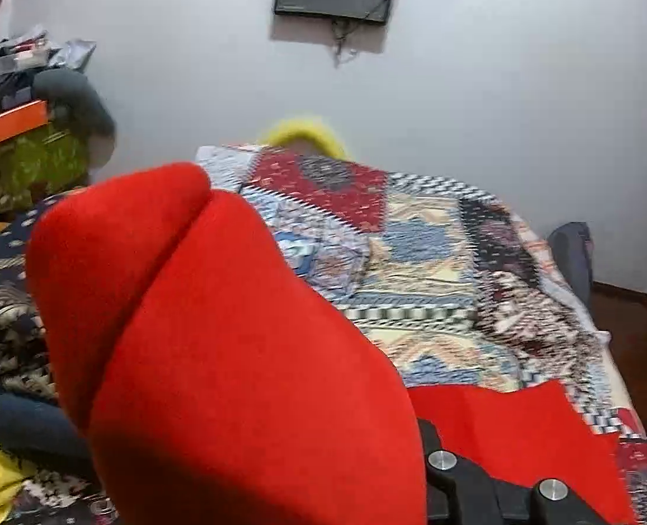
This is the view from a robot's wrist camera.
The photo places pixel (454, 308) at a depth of eighteen inches.
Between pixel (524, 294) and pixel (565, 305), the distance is five inches.
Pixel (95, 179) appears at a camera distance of fifty-seven inches.
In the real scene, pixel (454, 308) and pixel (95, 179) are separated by sixty-six inches, point to point.
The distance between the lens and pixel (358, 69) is forty-six inches.
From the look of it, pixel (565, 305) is twenty inches from the camera.
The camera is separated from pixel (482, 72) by forty-four inches.
